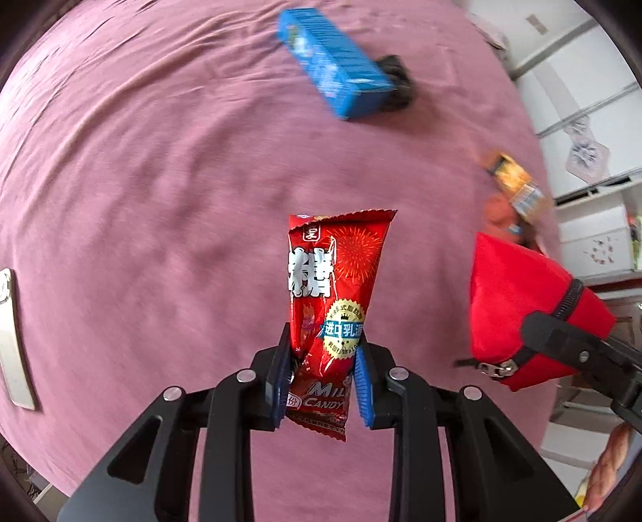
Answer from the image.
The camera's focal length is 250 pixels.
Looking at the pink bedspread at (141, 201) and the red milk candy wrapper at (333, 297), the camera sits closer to the red milk candy wrapper.
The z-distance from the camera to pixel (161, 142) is 14.9 cm.
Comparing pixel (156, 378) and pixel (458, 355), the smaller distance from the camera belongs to pixel (156, 378).
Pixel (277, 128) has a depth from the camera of 17.9 cm.
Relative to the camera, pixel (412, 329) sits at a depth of 18.6 cm.
